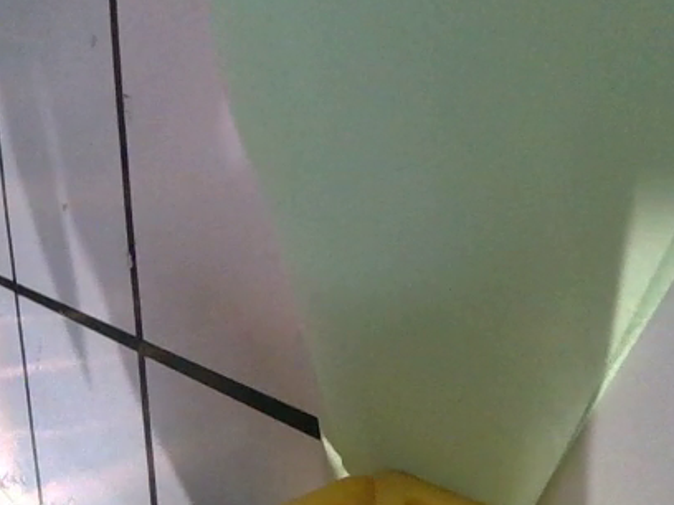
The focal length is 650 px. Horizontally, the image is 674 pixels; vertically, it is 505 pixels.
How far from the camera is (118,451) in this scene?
17.9cm

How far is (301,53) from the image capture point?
0.10 metres

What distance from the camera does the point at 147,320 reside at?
0.503 feet

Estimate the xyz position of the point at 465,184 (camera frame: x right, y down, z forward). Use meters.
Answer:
(0.015, -0.008, 0.075)

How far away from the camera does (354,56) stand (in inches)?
3.39

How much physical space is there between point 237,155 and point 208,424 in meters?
0.06

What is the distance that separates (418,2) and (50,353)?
18.0 centimetres

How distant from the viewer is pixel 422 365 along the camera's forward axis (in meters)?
0.09

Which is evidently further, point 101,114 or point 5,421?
point 5,421

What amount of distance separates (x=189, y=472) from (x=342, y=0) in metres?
0.11

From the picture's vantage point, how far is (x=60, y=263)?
193 millimetres

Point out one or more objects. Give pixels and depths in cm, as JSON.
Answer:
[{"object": "paper", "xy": [493, 165], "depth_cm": 7.2}]

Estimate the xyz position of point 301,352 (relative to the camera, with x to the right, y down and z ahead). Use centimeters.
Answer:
(-0.6, 1.7, 10.9)

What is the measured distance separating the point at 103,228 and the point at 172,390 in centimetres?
4.6

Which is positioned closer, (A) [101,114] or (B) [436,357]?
(B) [436,357]

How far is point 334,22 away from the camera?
0.291ft

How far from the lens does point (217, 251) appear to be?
125 mm

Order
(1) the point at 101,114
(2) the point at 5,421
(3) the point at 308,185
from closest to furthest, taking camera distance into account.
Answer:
(3) the point at 308,185
(1) the point at 101,114
(2) the point at 5,421
